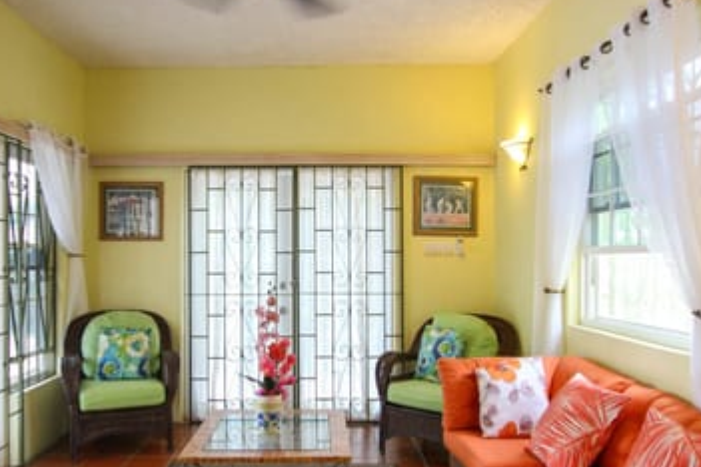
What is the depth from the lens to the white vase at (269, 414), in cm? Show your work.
Edge pixels: (269, 393), (269, 431)
Real span across the line of sight ≈ 19.3 cm
Apparent span = 431 - 393 = 38 px
Focal length ≈ 610 px
Depth = focal length · real span / apparent span = 610 · 19.3 / 38 = 309.8 cm
